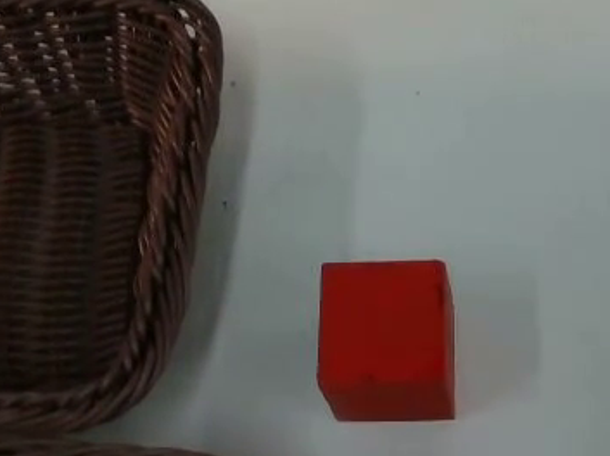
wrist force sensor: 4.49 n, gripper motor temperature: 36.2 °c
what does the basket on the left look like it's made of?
it looks like it's made of woven wicker or a plastic version of it.
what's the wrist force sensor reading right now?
the wrist force sensor reads 4.49 n.
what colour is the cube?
the cube is red.
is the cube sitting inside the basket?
no, it's outside it
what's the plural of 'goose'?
geese
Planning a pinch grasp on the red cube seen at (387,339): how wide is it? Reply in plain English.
Best guess: 5.0 centimetres.
